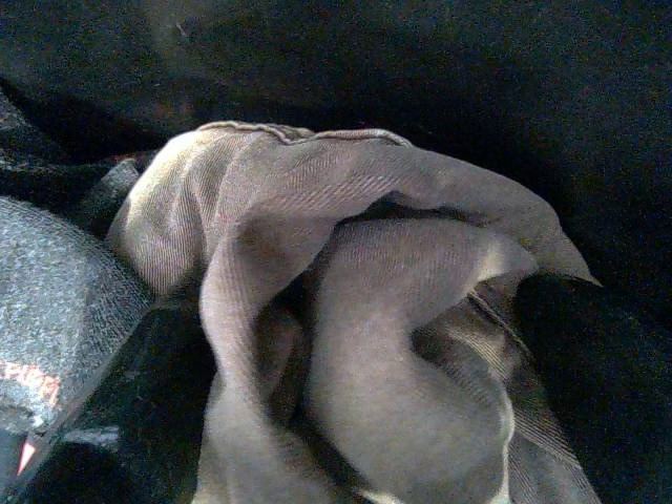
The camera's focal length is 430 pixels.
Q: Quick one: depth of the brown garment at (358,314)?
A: 66 millimeters
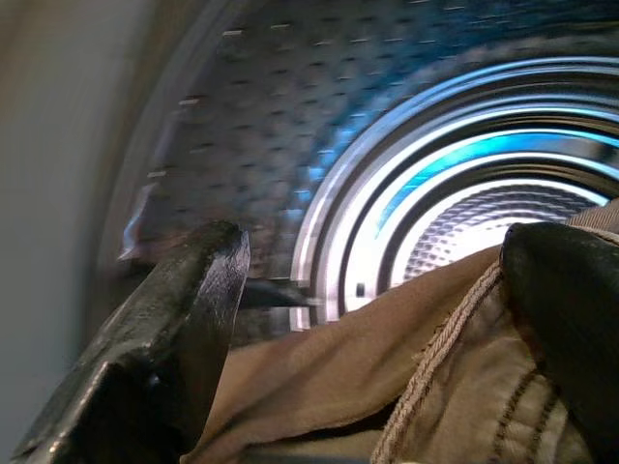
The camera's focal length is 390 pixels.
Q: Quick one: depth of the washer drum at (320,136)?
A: 501 millimeters
